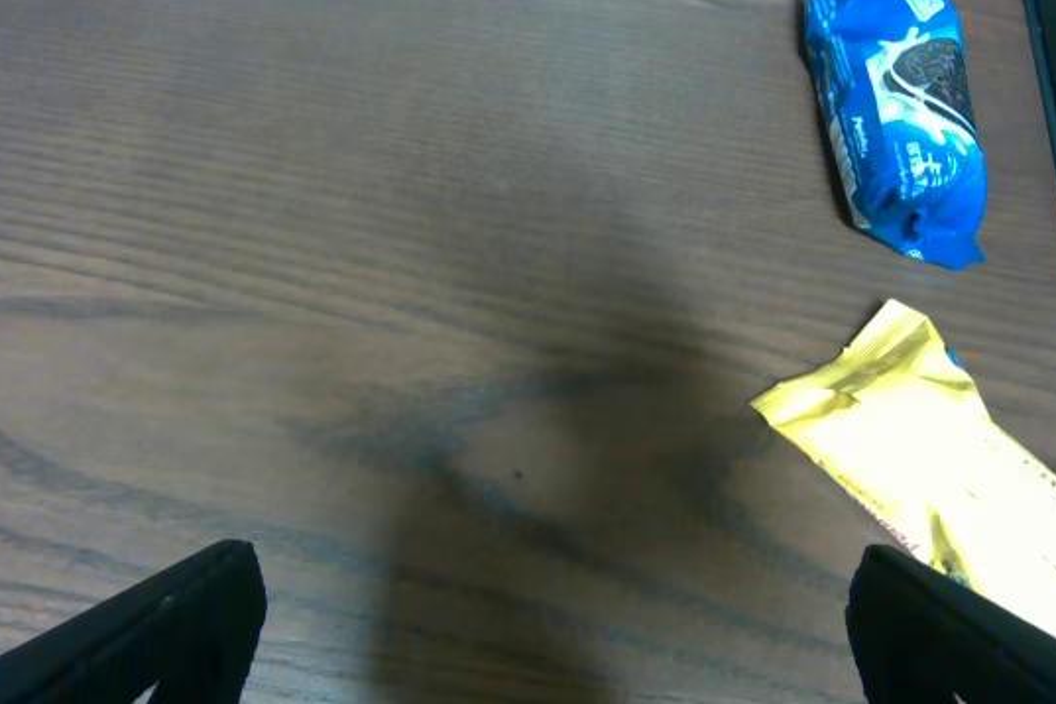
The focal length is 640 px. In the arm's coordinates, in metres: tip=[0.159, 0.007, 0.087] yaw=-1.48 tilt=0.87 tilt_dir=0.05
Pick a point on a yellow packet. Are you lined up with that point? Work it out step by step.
Yellow packet: at (1055, 549)
Spot straight below the gripper: (533, 604)
Gap right in the image ≈ 0.137 m
Gap up in the image ≈ 0.012 m
Image right, in the arm's axes = (cos(yaw), sin(yaw)) = (cos(-1.48), sin(-1.48)) = (0.091, -0.996)
Image up, in the arm's axes = (-sin(yaw), cos(yaw)) = (0.996, 0.091)
Move = gap right × image right + gap up × image up = 0.137 × (0.091, -0.996) + 0.012 × (0.996, 0.091) = (0.024, -0.135) m
Target = tip + move = (0.159, 0.007) + (0.024, -0.135) = (0.183, -0.128) m
Length of the move = √(0.024² + (-0.135)²) = 0.137 m
Lined up (within 0.02 m)? 0.137 ≥ 0.02, so no
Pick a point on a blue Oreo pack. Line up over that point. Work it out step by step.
Blue Oreo pack: at (881, 38)
Spot straight below the gripper: (533, 604)
Gap right in the image ≈ 0.126 m
Gap up in the image ≈ 0.195 m
Image right, in the arm's axes = (cos(yaw), sin(yaw)) = (cos(-1.48), sin(-1.48)) = (0.091, -0.996)
Image up, in the arm's axes = (-sin(yaw), cos(yaw)) = (0.996, 0.091)
Move = gap right × image right + gap up × image up = 0.126 × (0.091, -0.996) + 0.195 × (0.996, 0.091) = (0.206, -0.108) m
Target = tip + move = (0.159, 0.007) + (0.206, -0.108) = (0.365, -0.101) m
Length of the move = √(0.206² + (-0.108)²) = 0.233 m
Already lined up (within 0.02 m)? 0.233 ≥ 0.02, so no
